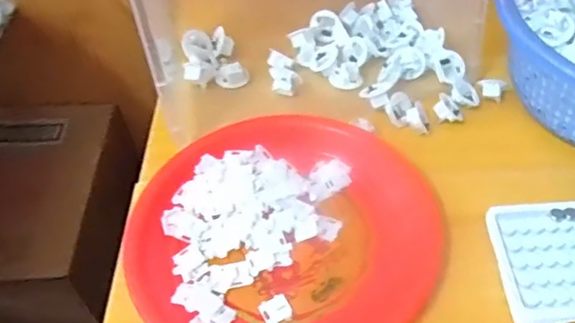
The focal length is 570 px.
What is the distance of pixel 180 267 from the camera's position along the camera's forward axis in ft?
1.448

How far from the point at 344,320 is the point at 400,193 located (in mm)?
117

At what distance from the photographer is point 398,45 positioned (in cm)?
58.7

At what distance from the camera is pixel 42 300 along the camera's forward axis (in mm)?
856

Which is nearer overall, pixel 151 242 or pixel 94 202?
pixel 151 242

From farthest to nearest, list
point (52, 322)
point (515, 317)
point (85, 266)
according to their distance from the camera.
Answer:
1. point (52, 322)
2. point (85, 266)
3. point (515, 317)

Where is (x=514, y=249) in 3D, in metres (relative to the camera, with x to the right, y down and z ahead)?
(0.174, 0.067, 0.417)

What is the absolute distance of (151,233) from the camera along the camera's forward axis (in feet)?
1.496

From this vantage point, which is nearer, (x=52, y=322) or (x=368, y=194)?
(x=368, y=194)

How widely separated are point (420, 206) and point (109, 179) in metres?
0.430

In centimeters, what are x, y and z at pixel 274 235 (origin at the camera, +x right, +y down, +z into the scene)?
(-0.8, 5.9, 45.7)

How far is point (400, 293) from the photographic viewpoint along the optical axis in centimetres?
41.6

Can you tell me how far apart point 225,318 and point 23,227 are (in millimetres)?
420

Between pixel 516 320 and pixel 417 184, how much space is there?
135 mm

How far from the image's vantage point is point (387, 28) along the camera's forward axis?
60.7 cm

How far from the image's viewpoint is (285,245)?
45.1 cm

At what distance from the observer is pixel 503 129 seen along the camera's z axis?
1.761 ft

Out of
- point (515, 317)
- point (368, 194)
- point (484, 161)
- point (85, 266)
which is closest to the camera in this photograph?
point (515, 317)

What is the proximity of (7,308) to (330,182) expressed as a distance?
1.846ft

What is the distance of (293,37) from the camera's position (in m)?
0.599

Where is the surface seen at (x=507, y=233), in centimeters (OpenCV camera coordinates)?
(17.2, 5.6, 42.6)

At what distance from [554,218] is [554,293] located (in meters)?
0.066

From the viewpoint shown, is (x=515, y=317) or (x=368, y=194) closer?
(x=515, y=317)
